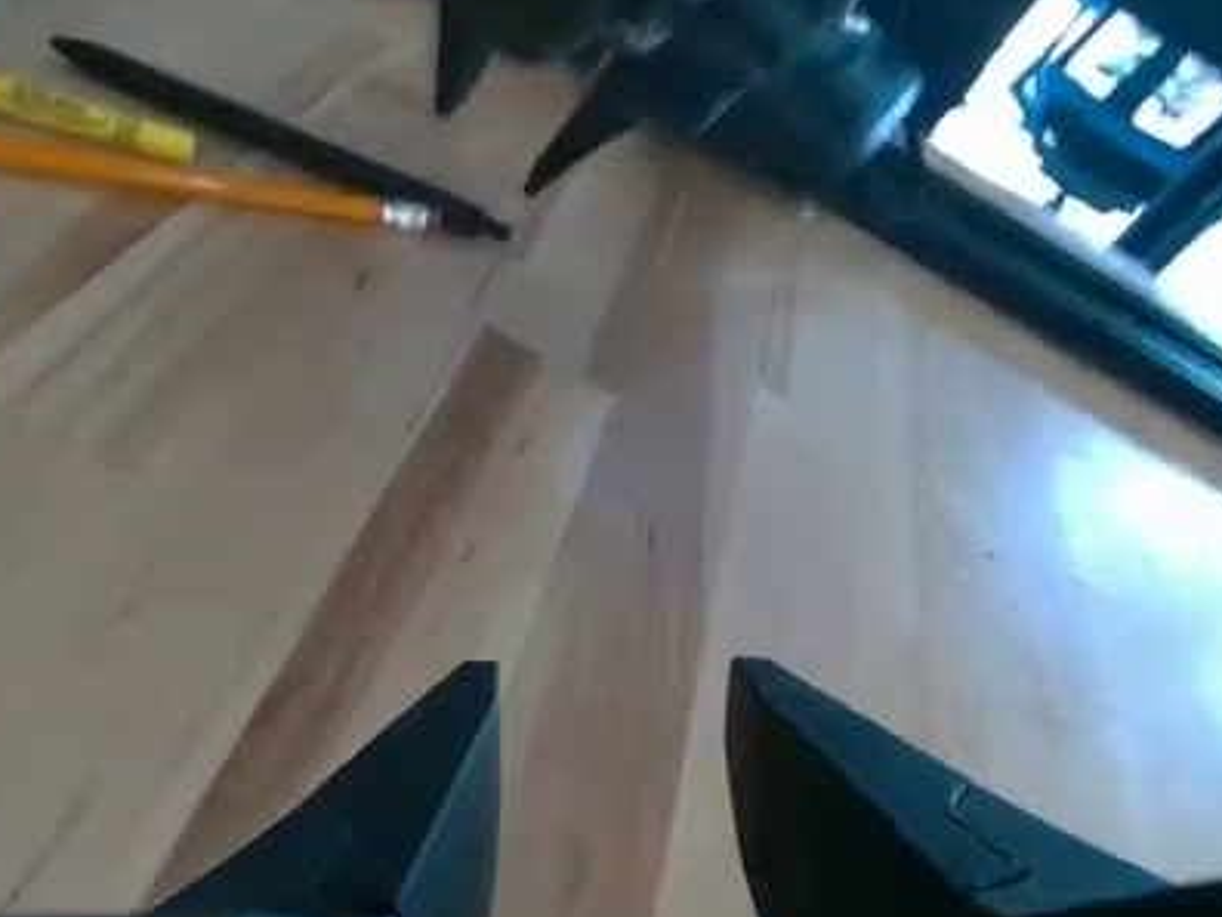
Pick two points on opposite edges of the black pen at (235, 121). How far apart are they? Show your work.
Actual size ~ 14.7 cm
Opposite edges: (52, 45), (508, 236)
Apparent size = sqrt((508 - 52)**2 + (236 - 45)**2) = 494 px
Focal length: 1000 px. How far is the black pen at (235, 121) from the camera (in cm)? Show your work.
Distance from the camera = focal length * actual size / apparent size = 1000 * 14.7 / 494 = 29.8 cm
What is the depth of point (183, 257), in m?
0.263
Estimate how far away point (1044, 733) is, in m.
0.285
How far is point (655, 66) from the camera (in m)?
0.265
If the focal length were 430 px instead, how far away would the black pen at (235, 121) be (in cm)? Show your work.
Distance from the camera = focal length * actual size / apparent size = 430 * 14.7 / 494 = 12.8 cm
